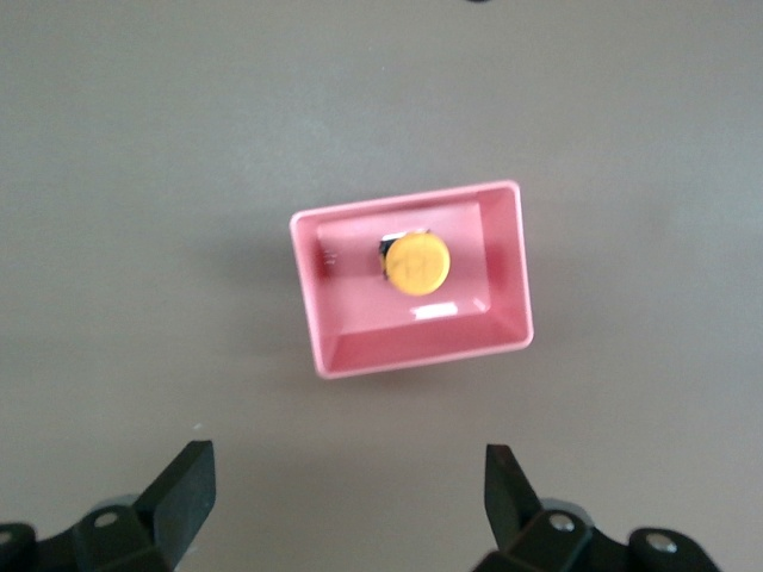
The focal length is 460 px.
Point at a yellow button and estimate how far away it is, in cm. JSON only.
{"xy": [417, 261], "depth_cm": 28.0}
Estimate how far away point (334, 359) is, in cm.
32.5
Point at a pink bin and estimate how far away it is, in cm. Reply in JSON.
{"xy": [370, 327], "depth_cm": 36.9}
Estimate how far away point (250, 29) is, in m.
0.328
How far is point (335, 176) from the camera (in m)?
0.349
